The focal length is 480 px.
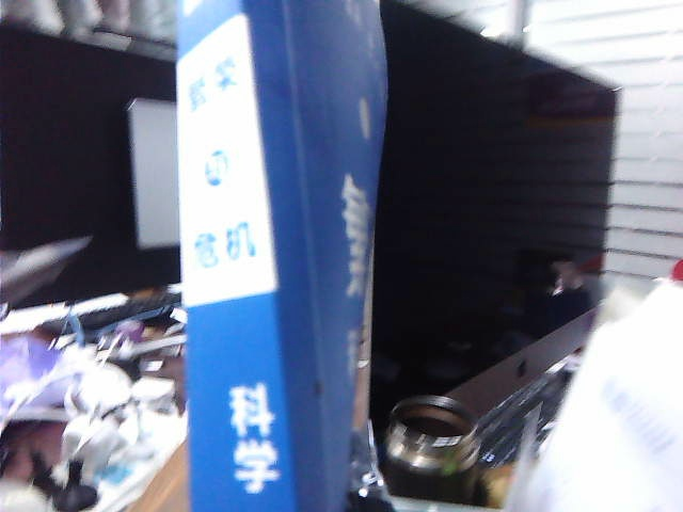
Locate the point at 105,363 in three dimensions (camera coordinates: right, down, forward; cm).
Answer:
(-39.1, 17.5, 78.6)

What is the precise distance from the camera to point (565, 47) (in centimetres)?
119.9

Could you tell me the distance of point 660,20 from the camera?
1.08 meters

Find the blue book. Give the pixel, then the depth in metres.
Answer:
(279, 256), 0.061 metres

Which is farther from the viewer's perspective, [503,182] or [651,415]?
[503,182]

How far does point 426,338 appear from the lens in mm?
493

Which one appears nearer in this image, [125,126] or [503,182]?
[503,182]

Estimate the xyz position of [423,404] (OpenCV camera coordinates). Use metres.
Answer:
(0.071, 0.142, 0.459)

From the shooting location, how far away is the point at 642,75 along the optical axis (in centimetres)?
111.2

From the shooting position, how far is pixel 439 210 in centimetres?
47.5

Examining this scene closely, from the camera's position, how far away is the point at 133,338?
89.6 centimetres

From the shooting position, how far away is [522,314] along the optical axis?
0.65 m

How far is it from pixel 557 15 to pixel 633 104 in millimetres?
288

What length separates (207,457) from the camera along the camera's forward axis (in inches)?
2.48

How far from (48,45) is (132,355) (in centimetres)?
49.7

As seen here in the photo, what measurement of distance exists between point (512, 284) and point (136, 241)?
582mm

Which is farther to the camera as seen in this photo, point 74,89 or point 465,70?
point 74,89

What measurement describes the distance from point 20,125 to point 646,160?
1.23m
